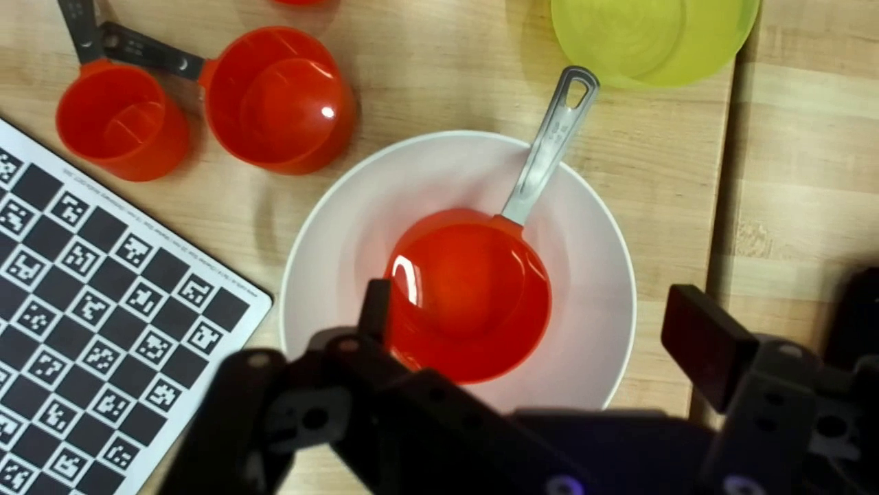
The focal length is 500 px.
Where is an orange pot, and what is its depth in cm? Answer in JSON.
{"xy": [474, 295], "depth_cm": 29.2}
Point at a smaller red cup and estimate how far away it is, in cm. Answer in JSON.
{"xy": [123, 124], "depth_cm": 28.5}
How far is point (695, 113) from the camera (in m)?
0.34
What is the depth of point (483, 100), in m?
0.32
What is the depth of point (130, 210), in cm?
28.7
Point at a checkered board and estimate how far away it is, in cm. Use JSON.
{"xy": [104, 344], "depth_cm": 29.1}
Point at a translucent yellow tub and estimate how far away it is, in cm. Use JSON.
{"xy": [646, 34], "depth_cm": 32.8}
